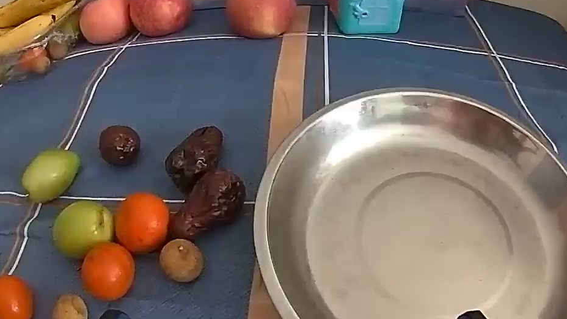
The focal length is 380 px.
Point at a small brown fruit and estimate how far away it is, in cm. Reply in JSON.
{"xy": [182, 261], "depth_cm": 21.0}
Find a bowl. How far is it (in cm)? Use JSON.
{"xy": [406, 209], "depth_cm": 24.6}
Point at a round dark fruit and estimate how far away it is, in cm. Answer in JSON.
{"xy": [117, 140], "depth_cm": 26.1}
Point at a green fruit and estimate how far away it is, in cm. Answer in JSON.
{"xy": [84, 225], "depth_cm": 21.2}
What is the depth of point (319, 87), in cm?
30.9
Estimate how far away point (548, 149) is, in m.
0.232
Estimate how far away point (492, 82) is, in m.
0.325
